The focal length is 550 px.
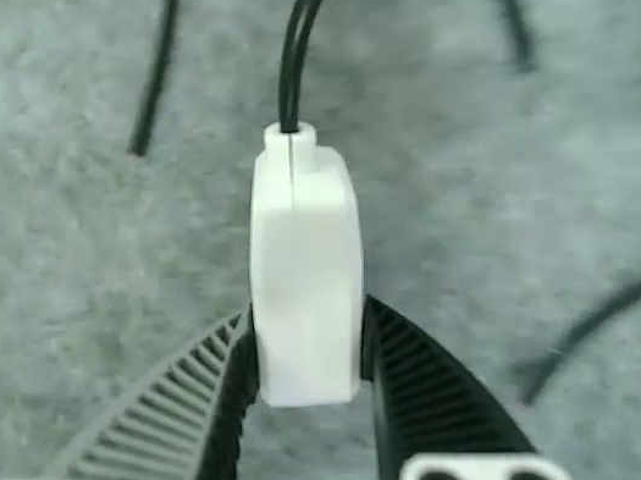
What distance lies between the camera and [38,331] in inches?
5.20

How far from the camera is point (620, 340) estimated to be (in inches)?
7.09

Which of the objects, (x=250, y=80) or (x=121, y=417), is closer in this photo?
(x=121, y=417)

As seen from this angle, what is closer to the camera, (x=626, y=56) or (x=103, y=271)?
(x=103, y=271)

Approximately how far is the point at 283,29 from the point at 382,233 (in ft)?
0.199

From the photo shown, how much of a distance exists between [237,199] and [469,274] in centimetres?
7.1

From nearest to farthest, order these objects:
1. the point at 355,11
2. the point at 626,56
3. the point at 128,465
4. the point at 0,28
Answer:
the point at 128,465 < the point at 0,28 < the point at 355,11 < the point at 626,56

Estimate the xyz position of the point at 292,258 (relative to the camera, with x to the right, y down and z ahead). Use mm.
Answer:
(-6, 4, 109)

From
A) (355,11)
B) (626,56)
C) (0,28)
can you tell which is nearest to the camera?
(0,28)

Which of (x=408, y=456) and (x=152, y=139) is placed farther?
(x=152, y=139)

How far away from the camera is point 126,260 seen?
0.445ft

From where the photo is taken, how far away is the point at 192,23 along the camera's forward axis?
13.5cm

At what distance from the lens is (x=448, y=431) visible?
8.7 cm

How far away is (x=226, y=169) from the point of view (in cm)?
14.0

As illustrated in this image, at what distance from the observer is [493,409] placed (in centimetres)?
9.1

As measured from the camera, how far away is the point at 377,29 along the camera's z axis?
0.487ft

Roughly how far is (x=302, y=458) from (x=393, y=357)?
64 millimetres

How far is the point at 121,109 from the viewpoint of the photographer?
132 mm

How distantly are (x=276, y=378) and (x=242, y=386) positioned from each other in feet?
0.042

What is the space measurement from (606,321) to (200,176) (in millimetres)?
134

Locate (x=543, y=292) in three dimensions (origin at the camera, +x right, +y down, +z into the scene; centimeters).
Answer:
(6.8, 1.6, 17.0)

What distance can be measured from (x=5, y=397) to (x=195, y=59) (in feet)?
0.305

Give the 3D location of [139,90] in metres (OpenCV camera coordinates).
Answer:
(-0.044, -0.036, 0.133)
